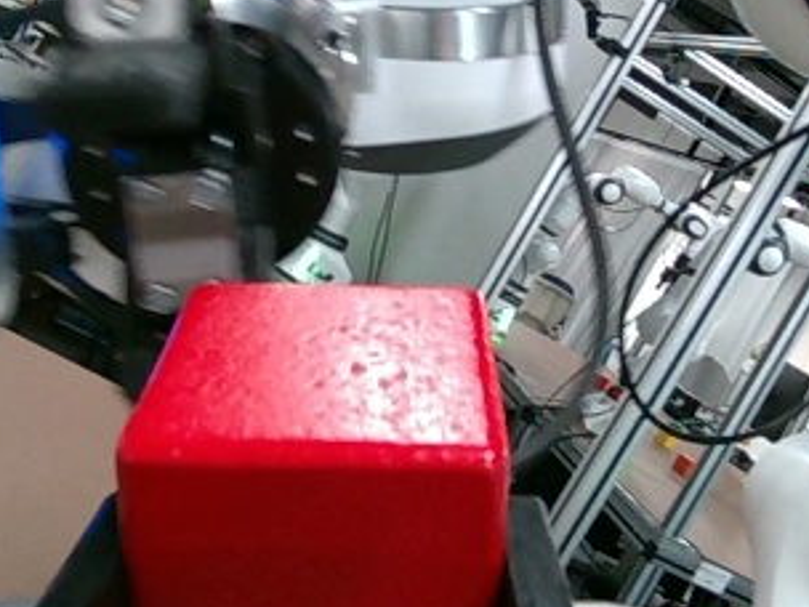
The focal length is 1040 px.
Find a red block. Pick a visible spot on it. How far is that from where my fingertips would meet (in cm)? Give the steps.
Where the fingertips would meet: at (321, 550), depth ≈ 16.4 cm
Red block: at (315, 443), depth ≈ 12.9 cm
Ahead = object depth - fingertip depth = 12.9 - 16.4 = -3.5 cm
Right of the fingertips ≈ 0.1 cm
Down from the fingertips ≈ -2.7 cm
Total distance = sqrt(ahead^2 + right^2 + down^2) = sqrt((-3.5)^2 + 0.1^2 + (-2.7)^2) = 4.4 cm
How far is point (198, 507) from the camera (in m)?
0.129
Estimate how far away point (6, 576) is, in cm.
76.5
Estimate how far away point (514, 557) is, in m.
0.138
